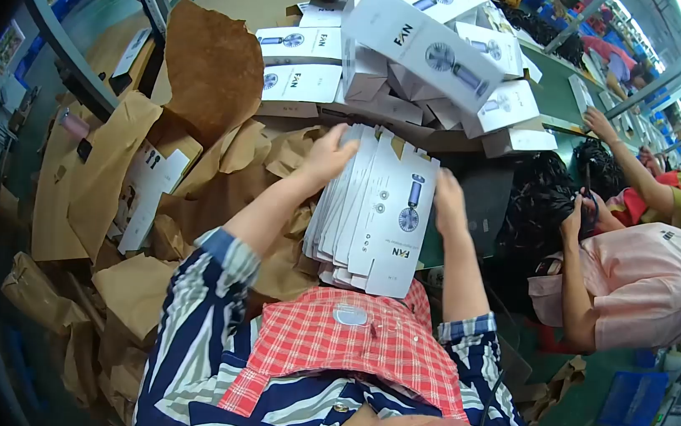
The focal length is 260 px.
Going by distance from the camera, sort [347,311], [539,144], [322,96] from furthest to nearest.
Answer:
[539,144], [322,96], [347,311]

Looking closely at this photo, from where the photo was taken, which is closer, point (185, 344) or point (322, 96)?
point (185, 344)

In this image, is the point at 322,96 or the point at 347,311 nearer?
the point at 347,311

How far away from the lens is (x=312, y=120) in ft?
1.616

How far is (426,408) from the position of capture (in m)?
0.178

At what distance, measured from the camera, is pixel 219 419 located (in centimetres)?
12.1

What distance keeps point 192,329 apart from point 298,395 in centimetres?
12.1

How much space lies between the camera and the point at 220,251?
0.290 m

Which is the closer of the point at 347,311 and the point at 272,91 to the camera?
the point at 347,311

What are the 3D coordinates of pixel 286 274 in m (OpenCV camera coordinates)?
(-0.105, 0.117, 0.482)

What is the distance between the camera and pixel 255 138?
0.360m

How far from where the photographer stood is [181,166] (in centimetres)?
42.1

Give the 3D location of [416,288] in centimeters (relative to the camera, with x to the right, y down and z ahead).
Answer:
(16.8, 16.9, 54.2)

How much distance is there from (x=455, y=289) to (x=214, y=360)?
35.9 cm

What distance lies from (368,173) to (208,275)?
1.022 feet

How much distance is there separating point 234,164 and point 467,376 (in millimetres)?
428

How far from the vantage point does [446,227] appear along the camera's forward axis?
408 mm

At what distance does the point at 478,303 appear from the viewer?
350mm

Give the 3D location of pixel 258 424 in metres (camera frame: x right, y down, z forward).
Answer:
(-0.062, 0.149, 0.130)

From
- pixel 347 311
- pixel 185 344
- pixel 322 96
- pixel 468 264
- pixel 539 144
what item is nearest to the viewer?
pixel 185 344

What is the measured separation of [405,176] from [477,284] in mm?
238

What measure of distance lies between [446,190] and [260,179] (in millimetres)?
344

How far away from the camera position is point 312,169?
1.104 ft
